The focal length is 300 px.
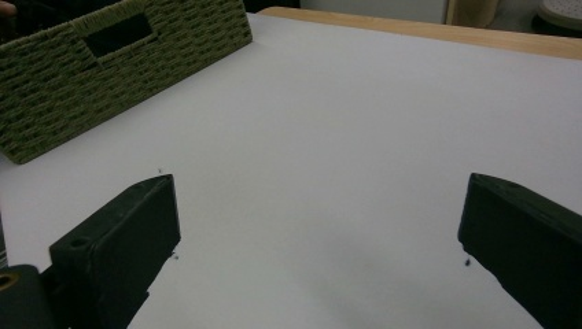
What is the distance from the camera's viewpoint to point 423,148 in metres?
0.250

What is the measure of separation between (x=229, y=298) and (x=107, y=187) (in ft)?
0.624

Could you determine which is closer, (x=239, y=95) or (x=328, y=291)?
(x=328, y=291)

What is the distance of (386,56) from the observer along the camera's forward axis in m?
0.378

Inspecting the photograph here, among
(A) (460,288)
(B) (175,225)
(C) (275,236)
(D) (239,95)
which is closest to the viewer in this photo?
(B) (175,225)

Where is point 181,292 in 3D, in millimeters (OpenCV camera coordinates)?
(-73, 86, 199)

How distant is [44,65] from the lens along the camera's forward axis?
13.29 inches

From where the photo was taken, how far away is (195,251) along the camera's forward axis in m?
0.220

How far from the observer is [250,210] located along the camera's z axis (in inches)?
9.40

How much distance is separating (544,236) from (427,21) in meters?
1.573

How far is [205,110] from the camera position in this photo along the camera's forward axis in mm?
370

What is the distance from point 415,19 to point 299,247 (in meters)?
1.521

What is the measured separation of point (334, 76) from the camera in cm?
36.8

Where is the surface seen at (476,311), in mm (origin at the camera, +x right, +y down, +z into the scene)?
(99, 79, 157)

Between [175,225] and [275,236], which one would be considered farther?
[275,236]

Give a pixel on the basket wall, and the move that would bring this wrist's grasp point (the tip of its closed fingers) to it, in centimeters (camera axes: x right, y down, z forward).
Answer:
(83,88), offset (-26.8, -10.1, 25.7)

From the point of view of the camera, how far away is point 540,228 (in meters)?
0.067

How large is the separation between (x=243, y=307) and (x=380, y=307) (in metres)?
0.082
